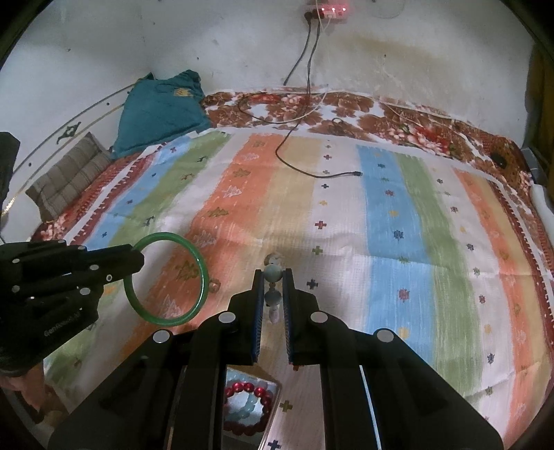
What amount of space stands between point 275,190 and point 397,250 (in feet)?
0.857

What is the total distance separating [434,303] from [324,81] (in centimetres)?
89.3

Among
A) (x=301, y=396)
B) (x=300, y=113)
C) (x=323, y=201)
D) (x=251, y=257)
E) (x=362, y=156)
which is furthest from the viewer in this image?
(x=300, y=113)

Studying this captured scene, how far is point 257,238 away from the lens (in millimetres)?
351

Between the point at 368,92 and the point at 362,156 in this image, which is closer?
the point at 362,156

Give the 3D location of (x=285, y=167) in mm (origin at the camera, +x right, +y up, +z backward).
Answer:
(21, 138, -484)

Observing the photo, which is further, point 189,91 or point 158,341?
point 189,91

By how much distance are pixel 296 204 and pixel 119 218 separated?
0.406 m

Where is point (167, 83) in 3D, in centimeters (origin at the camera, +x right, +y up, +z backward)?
(-54.4, 71.9, -78.5)

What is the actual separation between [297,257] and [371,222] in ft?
0.501

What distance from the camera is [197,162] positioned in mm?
527

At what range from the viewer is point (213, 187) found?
448mm

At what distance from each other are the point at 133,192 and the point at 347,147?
59.5cm

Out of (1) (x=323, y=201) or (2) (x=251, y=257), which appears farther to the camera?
(1) (x=323, y=201)

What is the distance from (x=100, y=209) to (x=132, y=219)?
16.3cm

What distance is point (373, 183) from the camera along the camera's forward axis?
0.432 metres

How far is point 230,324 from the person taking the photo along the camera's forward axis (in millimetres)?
73

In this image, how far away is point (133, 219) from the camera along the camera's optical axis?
0.395 meters

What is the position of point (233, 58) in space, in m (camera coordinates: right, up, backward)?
(-0.199, 0.774, -0.742)

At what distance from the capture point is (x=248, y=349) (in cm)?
6.6

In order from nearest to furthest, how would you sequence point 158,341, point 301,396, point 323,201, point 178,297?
1. point 158,341
2. point 301,396
3. point 178,297
4. point 323,201

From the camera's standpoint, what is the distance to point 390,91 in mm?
674

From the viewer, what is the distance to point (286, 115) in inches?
27.12
